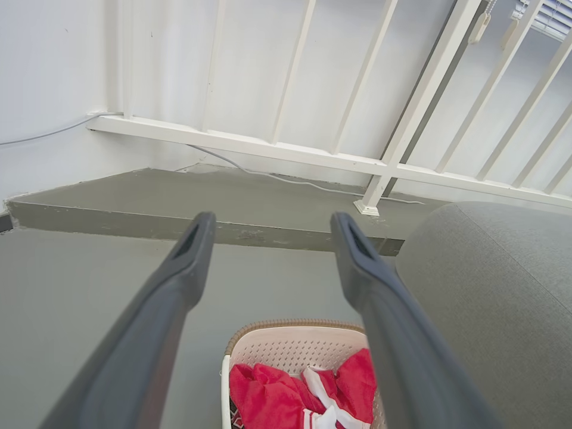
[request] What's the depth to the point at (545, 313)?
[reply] 45.2 cm
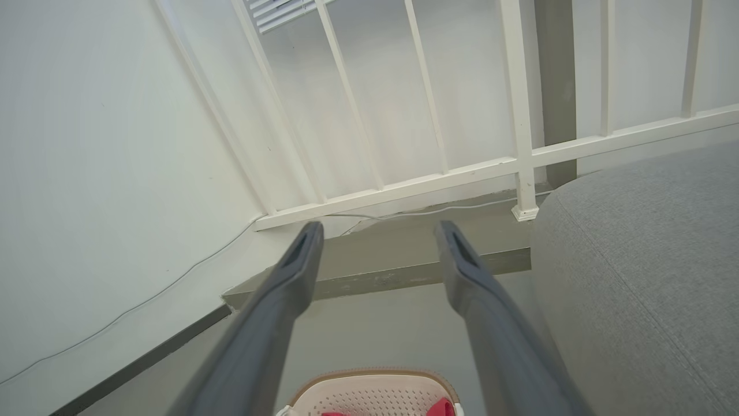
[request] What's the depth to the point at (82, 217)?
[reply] 70.3 cm
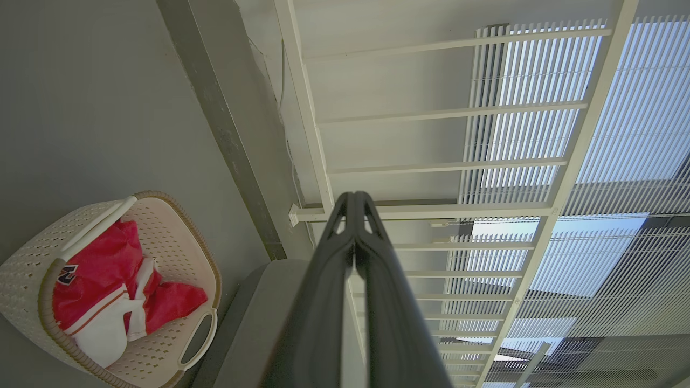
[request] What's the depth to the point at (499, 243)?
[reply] 108.7 cm
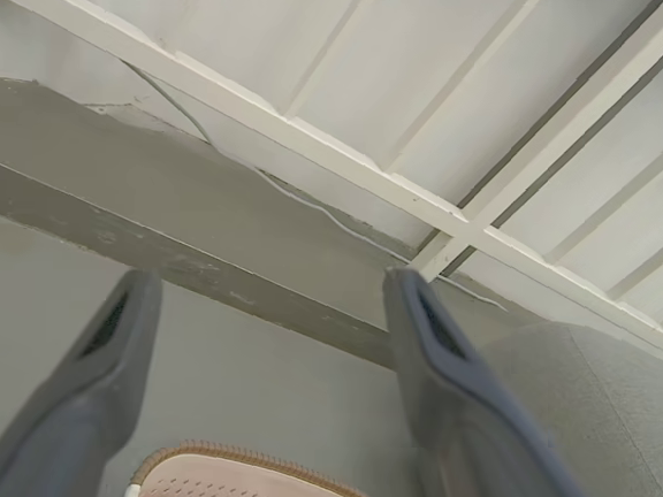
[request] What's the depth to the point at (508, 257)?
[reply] 105.6 cm
